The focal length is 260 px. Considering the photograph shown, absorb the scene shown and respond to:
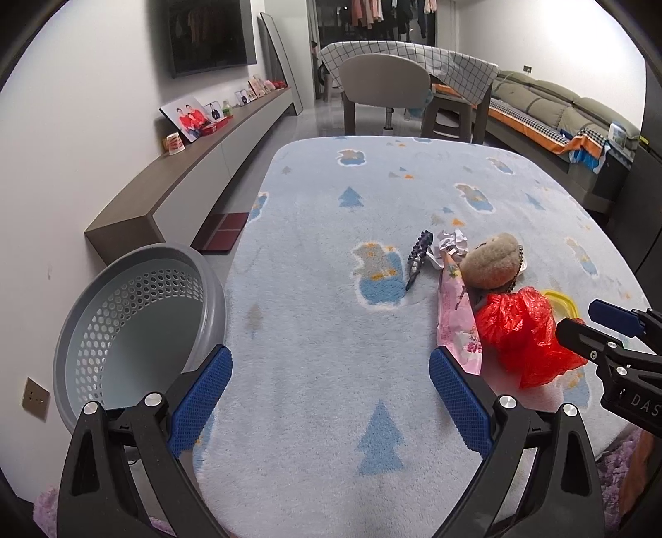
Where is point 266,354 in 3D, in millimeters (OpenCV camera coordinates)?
(-53, 63, 196)

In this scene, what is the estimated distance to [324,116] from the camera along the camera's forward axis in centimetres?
253.6

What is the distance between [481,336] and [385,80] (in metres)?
0.97

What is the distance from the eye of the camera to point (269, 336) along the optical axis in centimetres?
20.8

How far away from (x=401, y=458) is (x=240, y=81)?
2.43 metres

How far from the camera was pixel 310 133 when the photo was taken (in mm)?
2035

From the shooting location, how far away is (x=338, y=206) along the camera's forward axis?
0.33 m

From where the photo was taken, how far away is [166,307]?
332mm

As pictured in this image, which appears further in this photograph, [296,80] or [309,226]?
[296,80]

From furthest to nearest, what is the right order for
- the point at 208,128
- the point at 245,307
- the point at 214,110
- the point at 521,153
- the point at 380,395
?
the point at 521,153
the point at 214,110
the point at 208,128
the point at 245,307
the point at 380,395

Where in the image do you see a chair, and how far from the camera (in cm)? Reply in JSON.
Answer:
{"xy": [385, 91], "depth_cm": 77.8}

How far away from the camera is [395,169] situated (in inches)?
16.13

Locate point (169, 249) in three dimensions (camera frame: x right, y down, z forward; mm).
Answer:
(-202, -34, 268)

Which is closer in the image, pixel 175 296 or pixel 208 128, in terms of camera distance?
pixel 175 296

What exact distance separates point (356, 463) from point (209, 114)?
4.909 feet

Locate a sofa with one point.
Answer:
(579,120)

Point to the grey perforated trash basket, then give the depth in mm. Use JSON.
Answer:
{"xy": [137, 331], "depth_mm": 313}

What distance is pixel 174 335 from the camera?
36.4cm

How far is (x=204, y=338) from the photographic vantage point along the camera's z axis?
0.603 feet

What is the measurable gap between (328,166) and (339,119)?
2.47 m

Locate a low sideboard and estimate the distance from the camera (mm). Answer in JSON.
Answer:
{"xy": [186, 182], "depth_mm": 655}
